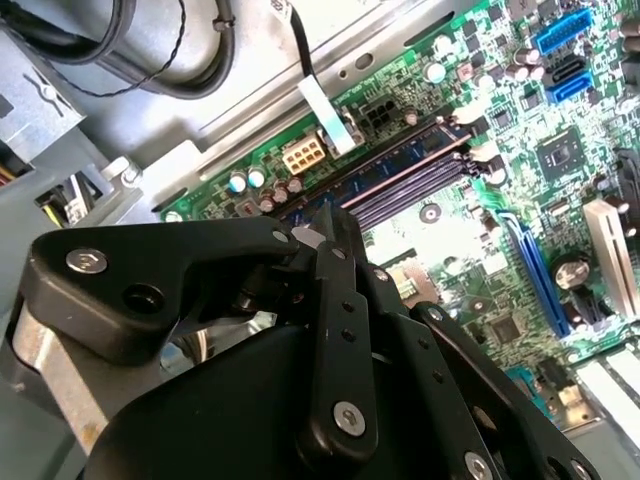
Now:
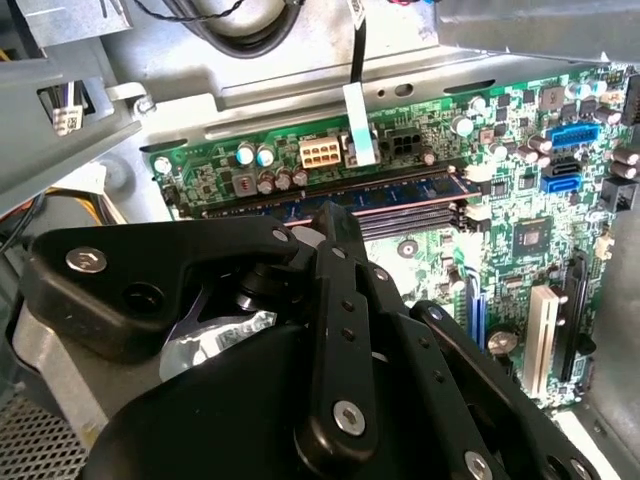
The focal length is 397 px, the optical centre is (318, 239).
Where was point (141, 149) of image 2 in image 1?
[153, 211]
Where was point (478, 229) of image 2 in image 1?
[491, 169]
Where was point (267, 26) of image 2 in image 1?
[214, 57]
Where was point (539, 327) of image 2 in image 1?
[606, 246]
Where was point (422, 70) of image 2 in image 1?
[375, 34]
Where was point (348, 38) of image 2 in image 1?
[291, 36]
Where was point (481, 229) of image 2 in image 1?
[494, 168]
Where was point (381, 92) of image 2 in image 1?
[343, 73]
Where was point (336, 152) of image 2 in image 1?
[317, 148]
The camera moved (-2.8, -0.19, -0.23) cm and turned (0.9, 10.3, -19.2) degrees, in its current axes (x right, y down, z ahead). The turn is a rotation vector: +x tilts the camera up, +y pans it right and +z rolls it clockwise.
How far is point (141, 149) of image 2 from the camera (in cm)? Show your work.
In image 1: (153, 211)
Lens distortion: small
Without the rotation = (153, 211) rotated by (-0.9, -10.3, 19.2) degrees = (83, 145)
Disparity in x = 83 - 141 = -58 px
Pixels from centre = 83 - 318 = -235 px
Depth = (focal length · move right - pixels from centre · move ahead) / disparity = (397 · (-2.8) - (-235) · (-0.23)) / (-58) = (-1111.6 - 54.05) / (-58) = -1165.65 / (-58) = 20.1 cm
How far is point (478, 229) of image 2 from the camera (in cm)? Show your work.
In image 1: (491, 169)
Lens distortion: small
Without the rotation = (491, 169) rotated by (-0.9, -10.3, 19.2) degrees = (424, 225)
Disparity in x = 424 - 478 = -54 px
Pixels from centre = 424 - 318 = 106 px
Depth = (focal length · move right - pixels from centre · move ahead) / disparity = (397 · (-2.8) - 106 · (-0.23)) / (-54) = (-1111.6 - (-24.38)) / (-54) = -1087.22 / (-54) = 20.1 cm
